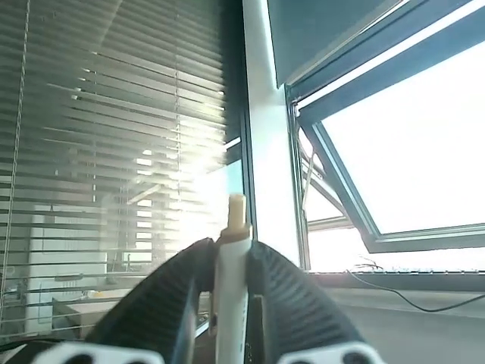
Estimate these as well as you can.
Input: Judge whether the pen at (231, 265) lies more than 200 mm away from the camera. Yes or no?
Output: No
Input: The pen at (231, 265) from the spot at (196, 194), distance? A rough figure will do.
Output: Roughly 75 cm.
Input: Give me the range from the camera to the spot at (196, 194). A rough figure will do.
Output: I'd say 86 cm.
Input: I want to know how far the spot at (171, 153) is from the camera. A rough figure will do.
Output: Estimated at 83 cm.
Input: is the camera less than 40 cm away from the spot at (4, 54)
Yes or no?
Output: No
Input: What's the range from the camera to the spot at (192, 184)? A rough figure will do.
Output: Roughly 85 cm from the viewpoint.
